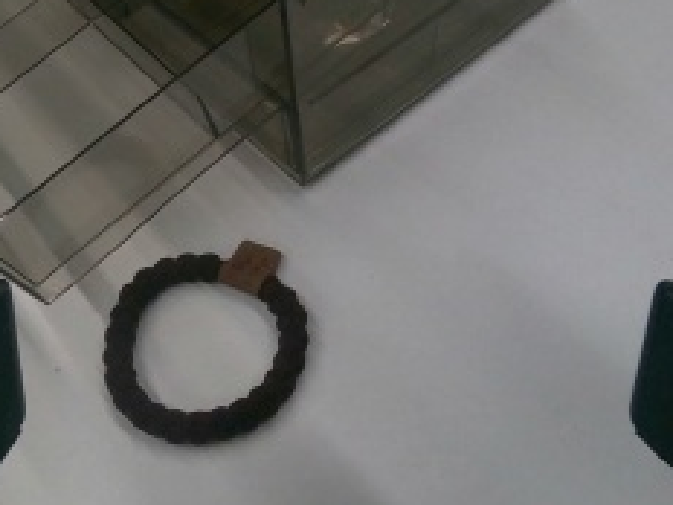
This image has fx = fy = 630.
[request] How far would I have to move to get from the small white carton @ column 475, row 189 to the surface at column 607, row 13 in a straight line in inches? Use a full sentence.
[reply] No small white carton in view, so I can't say.
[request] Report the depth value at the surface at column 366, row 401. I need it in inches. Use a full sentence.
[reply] The range from the camera to the surface at column 366, row 401 is 6.7 in.
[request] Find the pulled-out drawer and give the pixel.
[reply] column 15, row 114
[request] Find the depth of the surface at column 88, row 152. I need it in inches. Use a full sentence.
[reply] The camera depth at the surface at column 88, row 152 is 5.6 in.
